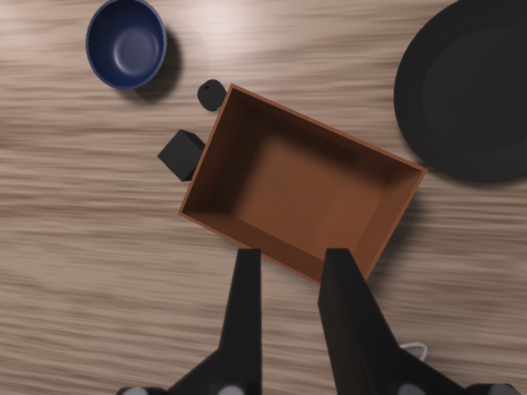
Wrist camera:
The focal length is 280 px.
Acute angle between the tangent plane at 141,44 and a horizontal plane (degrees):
0
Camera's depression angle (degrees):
79
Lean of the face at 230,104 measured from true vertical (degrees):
1
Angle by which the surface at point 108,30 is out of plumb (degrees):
46
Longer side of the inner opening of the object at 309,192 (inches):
5.9
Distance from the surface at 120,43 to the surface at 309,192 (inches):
9.6
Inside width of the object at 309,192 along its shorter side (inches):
4.2
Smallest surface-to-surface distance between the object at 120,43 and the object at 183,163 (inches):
2.3
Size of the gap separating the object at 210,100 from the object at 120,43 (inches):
1.5
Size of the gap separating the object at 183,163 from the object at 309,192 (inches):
0.3
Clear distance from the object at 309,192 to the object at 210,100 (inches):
0.2
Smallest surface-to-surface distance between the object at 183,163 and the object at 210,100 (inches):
1.0
